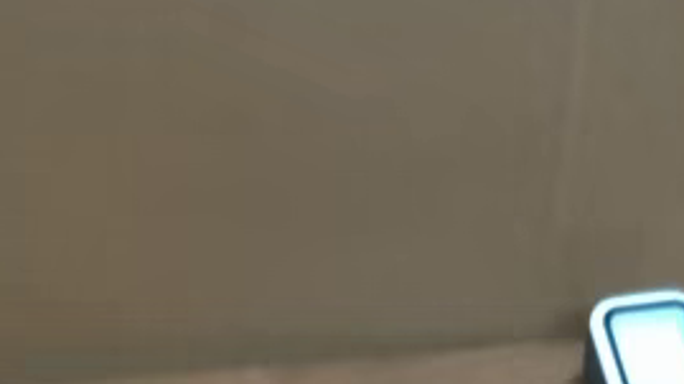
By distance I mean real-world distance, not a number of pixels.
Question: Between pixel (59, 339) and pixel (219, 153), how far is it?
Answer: 24.4 centimeters

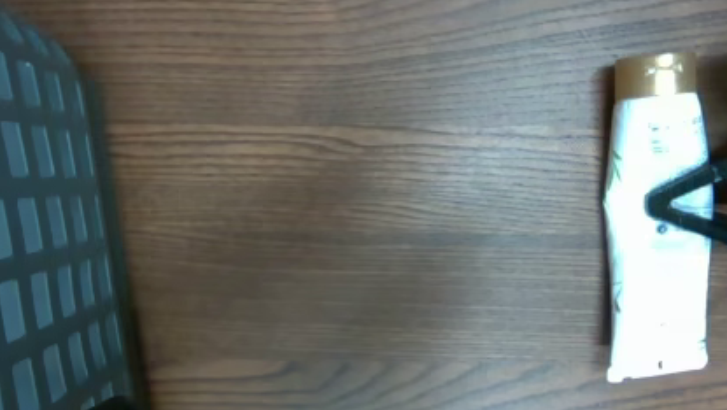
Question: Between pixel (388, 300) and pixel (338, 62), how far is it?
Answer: 16.6 centimeters

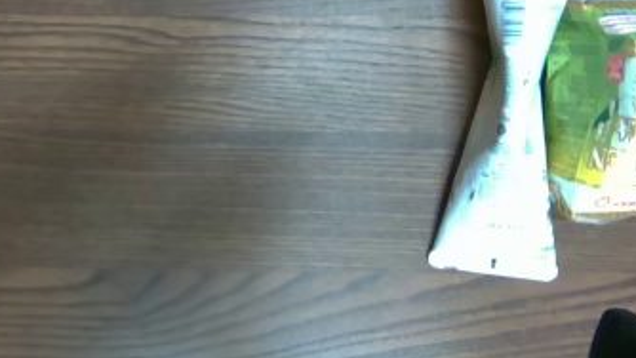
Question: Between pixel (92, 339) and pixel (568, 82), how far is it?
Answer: 33.8 centimeters

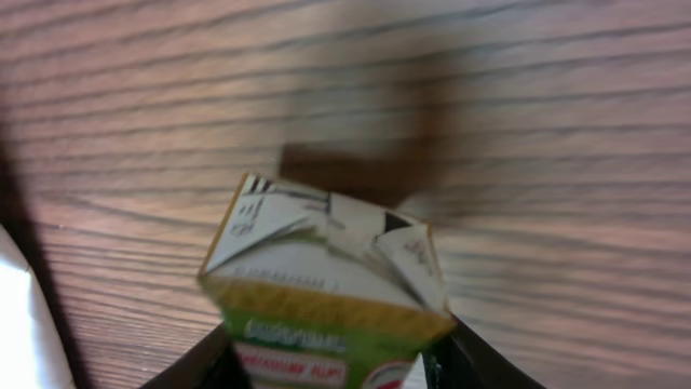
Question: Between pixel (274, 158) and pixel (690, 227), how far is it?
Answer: 12.8 centimeters

